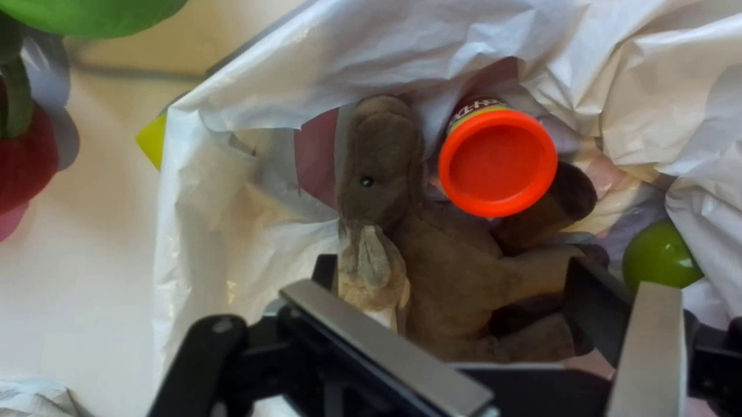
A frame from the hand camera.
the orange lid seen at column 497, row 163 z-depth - 0.19 m.
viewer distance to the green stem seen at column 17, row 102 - 0.20 m.
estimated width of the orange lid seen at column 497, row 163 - 0.05 m.
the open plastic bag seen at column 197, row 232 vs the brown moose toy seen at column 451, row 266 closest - The open plastic bag.
